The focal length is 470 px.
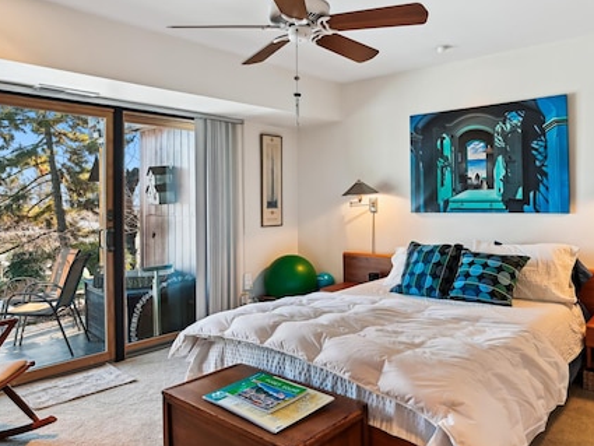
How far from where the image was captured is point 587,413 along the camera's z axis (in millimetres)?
2804

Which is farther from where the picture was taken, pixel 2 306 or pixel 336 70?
pixel 336 70

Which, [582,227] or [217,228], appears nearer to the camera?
[582,227]

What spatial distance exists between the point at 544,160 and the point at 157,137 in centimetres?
336

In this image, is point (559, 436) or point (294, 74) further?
point (294, 74)

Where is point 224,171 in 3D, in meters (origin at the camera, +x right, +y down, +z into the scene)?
(-0.70, -0.50, 4.61)

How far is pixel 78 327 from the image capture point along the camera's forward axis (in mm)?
3961

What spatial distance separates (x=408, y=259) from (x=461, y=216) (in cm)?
77

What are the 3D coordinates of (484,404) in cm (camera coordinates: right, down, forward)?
(73, 71, 179)

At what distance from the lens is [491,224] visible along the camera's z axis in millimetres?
3979

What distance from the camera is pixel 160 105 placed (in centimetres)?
410

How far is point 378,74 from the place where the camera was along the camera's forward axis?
15.1 ft

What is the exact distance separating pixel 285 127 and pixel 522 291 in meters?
3.03

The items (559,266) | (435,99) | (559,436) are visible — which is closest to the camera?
(559,436)

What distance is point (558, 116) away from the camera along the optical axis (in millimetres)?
3573

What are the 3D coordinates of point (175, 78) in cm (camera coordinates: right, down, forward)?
(-92, -109, 361)

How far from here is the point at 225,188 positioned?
464 centimetres

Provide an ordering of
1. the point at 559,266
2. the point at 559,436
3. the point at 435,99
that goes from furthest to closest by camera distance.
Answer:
the point at 435,99
the point at 559,266
the point at 559,436

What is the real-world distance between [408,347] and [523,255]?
1695 millimetres

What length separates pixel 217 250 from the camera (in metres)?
4.56

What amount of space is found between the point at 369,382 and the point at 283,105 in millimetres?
3005

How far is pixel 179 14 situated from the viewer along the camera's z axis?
10.4 feet

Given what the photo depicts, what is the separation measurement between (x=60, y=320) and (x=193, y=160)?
1.80 m
